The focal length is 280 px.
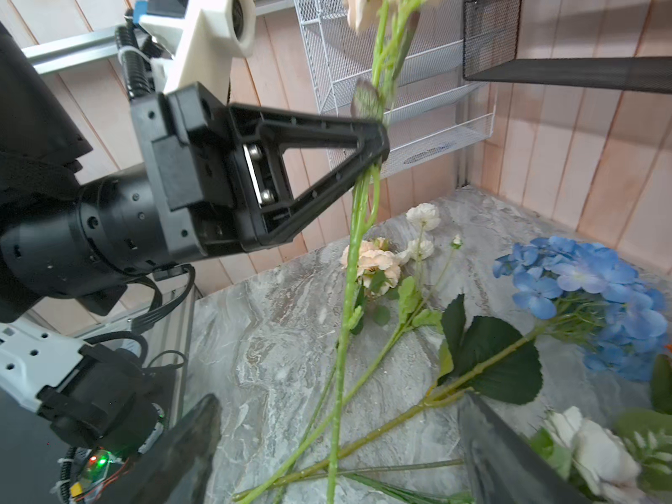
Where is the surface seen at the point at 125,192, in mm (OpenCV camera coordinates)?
(-101, -27, 135)

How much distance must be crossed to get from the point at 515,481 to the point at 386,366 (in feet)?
1.13

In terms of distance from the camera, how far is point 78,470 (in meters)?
0.37

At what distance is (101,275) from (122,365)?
0.25 metres

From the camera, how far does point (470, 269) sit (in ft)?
1.62

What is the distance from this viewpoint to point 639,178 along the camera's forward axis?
16.51 inches

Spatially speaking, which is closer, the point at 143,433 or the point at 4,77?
the point at 4,77

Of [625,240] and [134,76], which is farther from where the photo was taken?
[625,240]

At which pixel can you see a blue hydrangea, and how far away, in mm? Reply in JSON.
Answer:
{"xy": [586, 300], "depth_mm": 285}

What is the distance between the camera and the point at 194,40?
137 mm

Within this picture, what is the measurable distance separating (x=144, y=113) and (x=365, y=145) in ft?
0.32

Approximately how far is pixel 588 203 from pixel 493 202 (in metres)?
0.17

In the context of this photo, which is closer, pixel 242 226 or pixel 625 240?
pixel 242 226

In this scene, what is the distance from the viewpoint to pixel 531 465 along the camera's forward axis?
2.49 inches

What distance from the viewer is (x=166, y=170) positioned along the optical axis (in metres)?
0.11

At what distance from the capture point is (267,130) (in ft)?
0.46

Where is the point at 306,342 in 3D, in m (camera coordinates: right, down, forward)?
(-0.049, 0.136, 0.458)

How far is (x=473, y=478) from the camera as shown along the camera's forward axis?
0.287ft
